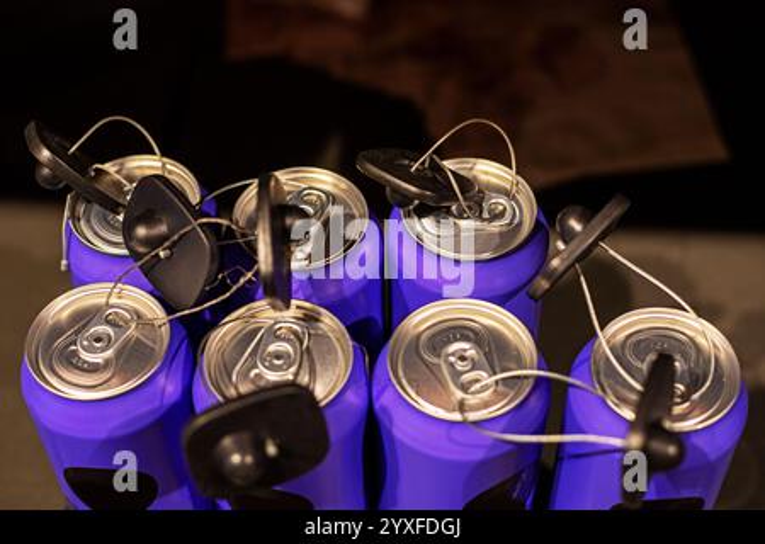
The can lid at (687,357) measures 57 mm across.
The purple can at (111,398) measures 63 mm across.
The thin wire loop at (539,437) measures 26 mm across.
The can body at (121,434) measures 71 mm across.
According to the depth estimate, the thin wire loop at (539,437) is 536 mm from the camera.
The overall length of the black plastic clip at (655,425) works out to 54 mm.
